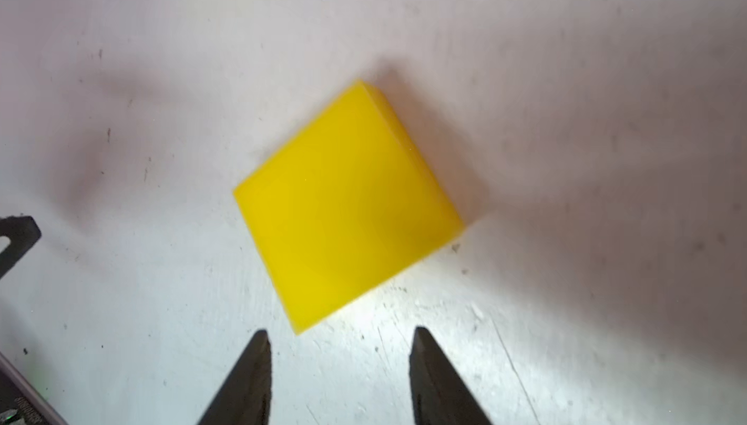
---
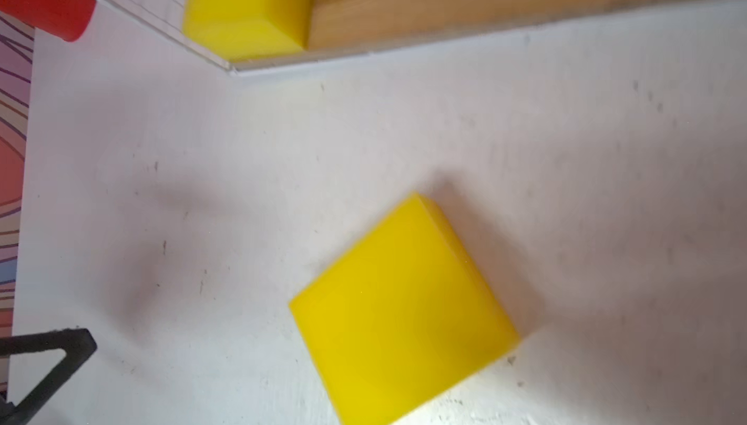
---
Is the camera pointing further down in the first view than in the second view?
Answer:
yes
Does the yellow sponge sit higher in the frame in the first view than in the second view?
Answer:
yes
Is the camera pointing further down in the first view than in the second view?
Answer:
yes
